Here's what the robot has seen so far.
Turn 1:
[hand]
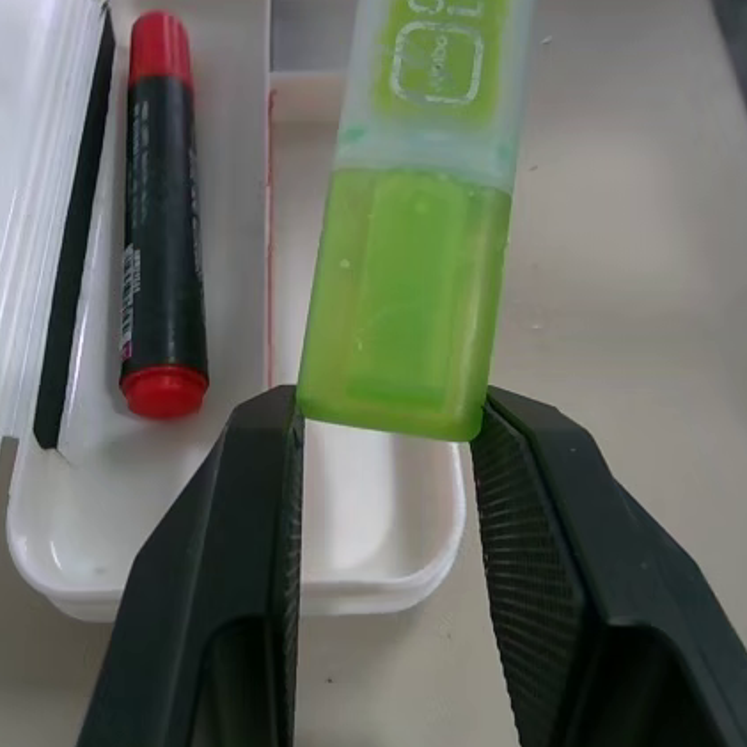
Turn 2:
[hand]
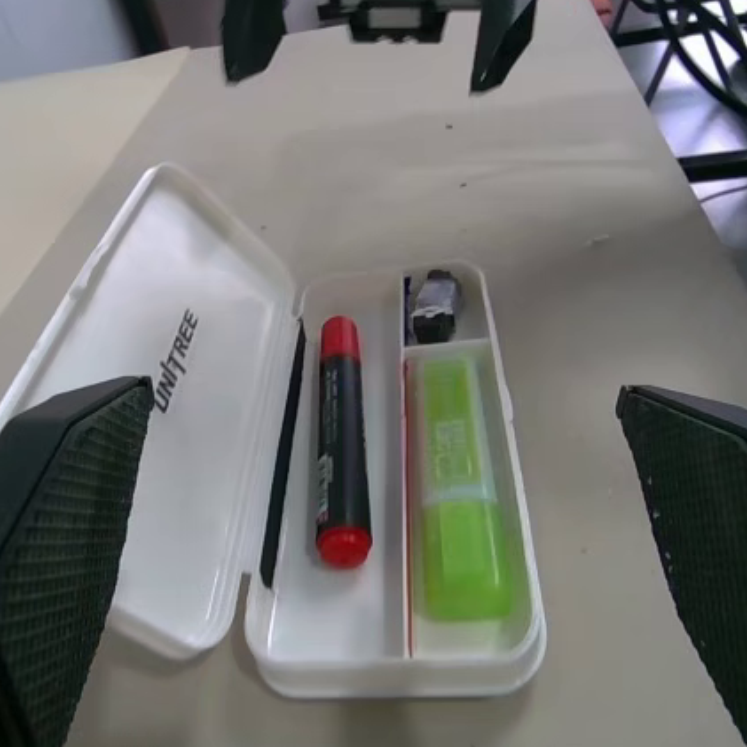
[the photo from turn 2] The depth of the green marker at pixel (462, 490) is 22 cm.
